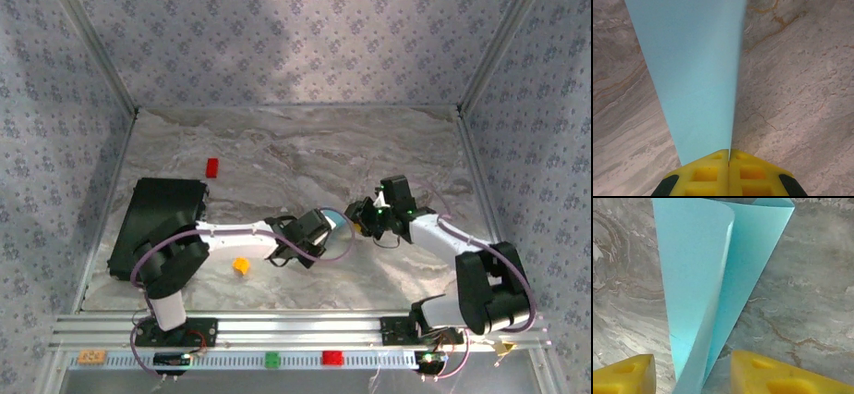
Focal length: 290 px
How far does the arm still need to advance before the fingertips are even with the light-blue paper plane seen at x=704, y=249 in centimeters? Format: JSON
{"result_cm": 7.3}

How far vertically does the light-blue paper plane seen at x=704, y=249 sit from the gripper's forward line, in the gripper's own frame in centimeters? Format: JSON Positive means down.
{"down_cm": -0.9}

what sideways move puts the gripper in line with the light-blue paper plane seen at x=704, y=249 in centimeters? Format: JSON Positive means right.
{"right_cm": 0.7}

